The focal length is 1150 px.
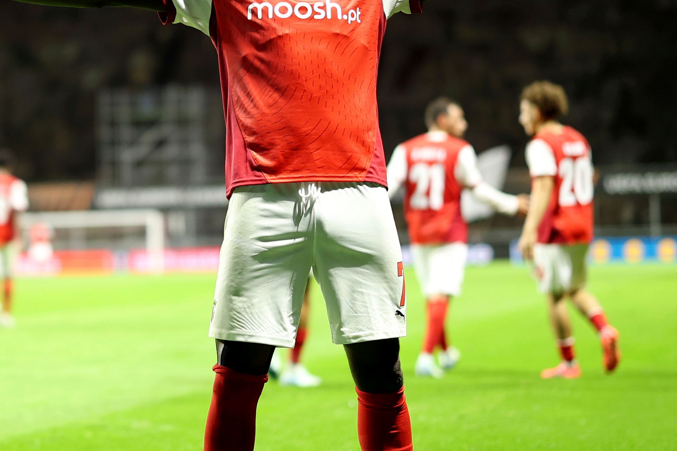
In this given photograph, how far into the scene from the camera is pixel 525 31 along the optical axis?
48.0 metres

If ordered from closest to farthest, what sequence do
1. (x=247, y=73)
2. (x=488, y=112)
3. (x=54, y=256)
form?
(x=247, y=73), (x=54, y=256), (x=488, y=112)

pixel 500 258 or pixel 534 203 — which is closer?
pixel 534 203

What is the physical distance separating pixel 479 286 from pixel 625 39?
89.4 feet

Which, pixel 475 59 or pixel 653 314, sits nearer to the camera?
pixel 653 314

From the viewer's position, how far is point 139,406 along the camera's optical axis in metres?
7.61

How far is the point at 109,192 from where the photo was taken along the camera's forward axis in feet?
122

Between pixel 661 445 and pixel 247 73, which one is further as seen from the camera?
pixel 661 445

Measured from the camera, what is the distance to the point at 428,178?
30.7 feet

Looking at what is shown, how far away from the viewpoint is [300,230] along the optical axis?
11.4 feet

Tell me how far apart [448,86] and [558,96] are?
3938cm

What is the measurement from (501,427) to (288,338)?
343cm

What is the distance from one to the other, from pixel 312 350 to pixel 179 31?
3960 cm

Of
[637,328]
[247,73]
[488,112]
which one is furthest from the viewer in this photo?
[488,112]

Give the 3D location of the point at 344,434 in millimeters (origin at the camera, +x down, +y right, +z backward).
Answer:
(1139, 29, -6399)

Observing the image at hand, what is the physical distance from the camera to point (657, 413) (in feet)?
22.9

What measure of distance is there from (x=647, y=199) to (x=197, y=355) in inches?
1151

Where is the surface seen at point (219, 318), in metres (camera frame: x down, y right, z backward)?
(0.28, -0.36, -3.50)

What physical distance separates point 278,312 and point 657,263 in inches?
1095

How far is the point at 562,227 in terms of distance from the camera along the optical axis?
856cm

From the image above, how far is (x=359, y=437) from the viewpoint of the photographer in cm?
393

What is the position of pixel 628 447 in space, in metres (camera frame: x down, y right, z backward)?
(1.10, 1.44, -5.89)

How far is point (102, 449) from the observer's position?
19.9ft
